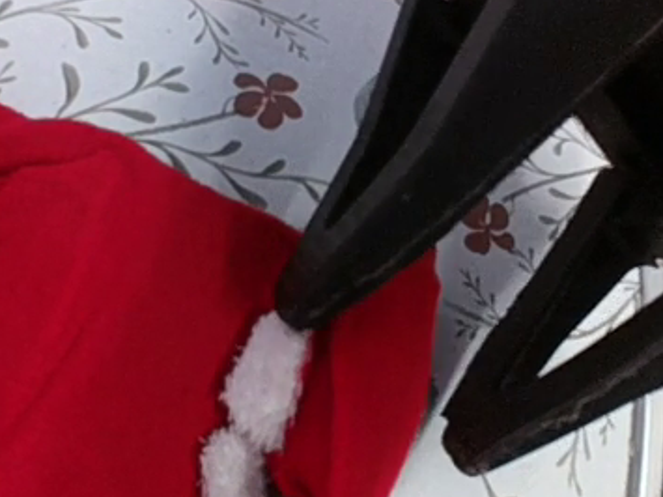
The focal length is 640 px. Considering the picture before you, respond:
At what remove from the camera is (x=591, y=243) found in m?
0.126

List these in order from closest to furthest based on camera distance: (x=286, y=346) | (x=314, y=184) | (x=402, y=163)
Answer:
(x=402, y=163) < (x=286, y=346) < (x=314, y=184)

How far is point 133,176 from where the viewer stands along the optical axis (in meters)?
0.117

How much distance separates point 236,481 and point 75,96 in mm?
85

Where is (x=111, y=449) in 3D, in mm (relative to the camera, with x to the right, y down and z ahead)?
(-35, 32, 94)

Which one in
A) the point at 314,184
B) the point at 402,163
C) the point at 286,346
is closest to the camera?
the point at 402,163

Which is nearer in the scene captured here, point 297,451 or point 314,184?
point 297,451

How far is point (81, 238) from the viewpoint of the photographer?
10.7 centimetres

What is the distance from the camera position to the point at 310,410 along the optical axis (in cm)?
10.3

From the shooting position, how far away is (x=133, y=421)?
97 millimetres

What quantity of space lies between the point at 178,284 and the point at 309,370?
1.10 inches

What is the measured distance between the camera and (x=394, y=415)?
112 mm

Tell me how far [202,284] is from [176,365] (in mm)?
16

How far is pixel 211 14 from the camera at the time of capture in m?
0.151

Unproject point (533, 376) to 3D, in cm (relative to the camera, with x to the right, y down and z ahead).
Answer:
(3.9, 2.5, 11.8)

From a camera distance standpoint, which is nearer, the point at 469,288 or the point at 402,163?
the point at 402,163

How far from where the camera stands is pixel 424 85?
0.365 ft

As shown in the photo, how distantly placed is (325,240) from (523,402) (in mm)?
45

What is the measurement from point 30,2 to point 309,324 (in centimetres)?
10.2

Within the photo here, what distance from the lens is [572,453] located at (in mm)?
140

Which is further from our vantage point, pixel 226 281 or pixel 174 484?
pixel 226 281

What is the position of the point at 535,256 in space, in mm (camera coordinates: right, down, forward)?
(53, 3, 162)

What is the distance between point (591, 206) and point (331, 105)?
0.067 meters
